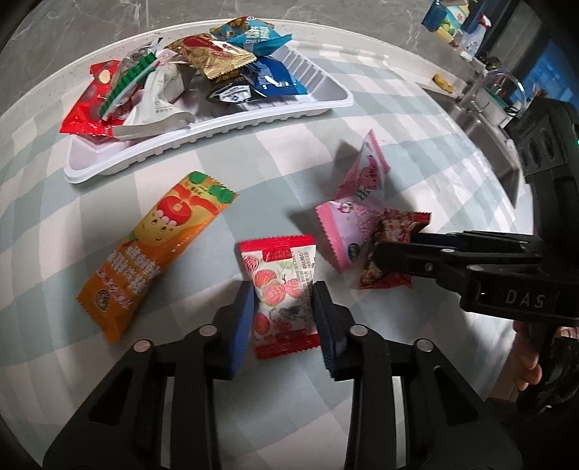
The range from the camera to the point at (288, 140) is 18.6cm.
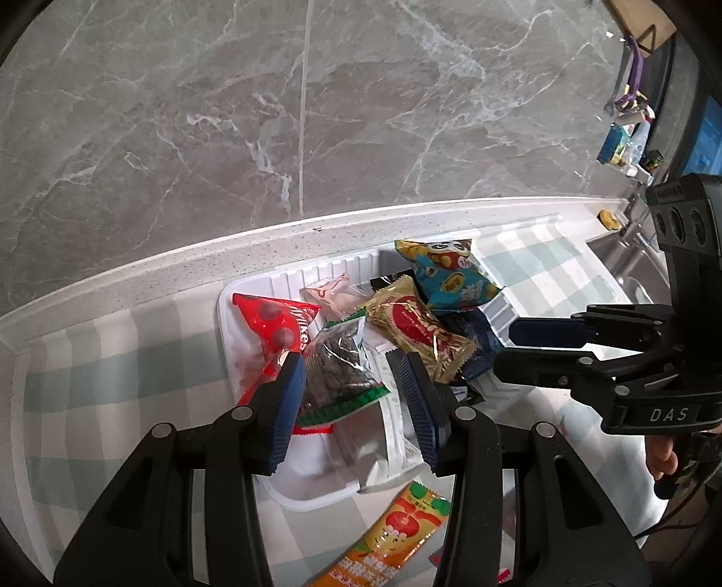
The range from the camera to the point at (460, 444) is 6.8cm.
